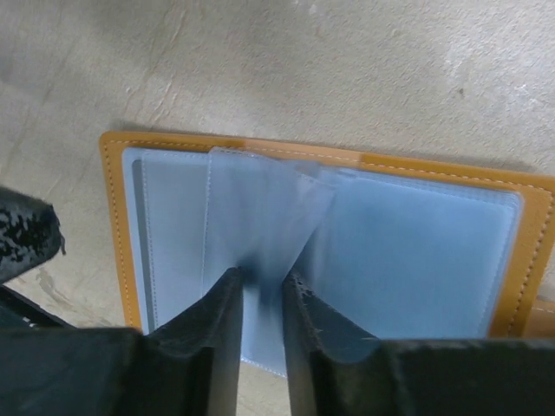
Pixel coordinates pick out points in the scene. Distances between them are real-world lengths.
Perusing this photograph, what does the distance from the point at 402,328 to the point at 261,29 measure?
117mm

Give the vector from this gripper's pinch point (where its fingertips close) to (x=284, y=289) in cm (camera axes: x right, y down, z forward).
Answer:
(0.8, 0.0, -1.8)

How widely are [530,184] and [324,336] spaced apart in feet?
0.280

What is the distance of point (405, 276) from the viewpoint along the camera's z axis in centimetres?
13.4

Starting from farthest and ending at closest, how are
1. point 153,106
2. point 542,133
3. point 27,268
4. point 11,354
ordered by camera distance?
point 153,106
point 542,133
point 27,268
point 11,354

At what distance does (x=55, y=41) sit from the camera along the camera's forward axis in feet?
0.471

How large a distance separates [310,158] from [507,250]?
0.234ft

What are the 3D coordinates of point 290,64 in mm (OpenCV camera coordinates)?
(4, -48, 125)

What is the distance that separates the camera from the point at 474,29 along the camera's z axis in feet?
0.359

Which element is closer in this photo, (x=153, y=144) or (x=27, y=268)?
(x=27, y=268)

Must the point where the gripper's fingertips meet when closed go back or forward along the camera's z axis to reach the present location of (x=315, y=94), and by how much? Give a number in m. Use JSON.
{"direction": "back", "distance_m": 0.021}

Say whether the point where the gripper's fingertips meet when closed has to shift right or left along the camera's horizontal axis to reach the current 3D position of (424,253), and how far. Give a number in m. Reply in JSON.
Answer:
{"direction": "right", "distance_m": 0.056}

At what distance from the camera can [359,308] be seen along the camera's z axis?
0.468ft

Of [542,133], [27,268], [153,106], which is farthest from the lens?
[153,106]

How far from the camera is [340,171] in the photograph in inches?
5.13

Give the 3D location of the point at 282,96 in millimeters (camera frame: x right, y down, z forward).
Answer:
(1, -38, 130)

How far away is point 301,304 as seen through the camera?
9.9 centimetres

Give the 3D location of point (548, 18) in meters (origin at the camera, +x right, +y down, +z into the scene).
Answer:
(0.074, -0.052, 0.105)

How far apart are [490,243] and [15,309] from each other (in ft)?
0.775

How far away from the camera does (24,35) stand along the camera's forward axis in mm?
146

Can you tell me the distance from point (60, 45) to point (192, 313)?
0.397ft

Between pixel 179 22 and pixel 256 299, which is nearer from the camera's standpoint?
pixel 179 22

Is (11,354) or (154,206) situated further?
(154,206)

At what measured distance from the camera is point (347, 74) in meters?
0.122

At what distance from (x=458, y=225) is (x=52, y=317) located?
210mm

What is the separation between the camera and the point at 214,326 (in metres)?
0.083

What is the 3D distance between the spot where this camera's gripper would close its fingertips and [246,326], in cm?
2.6
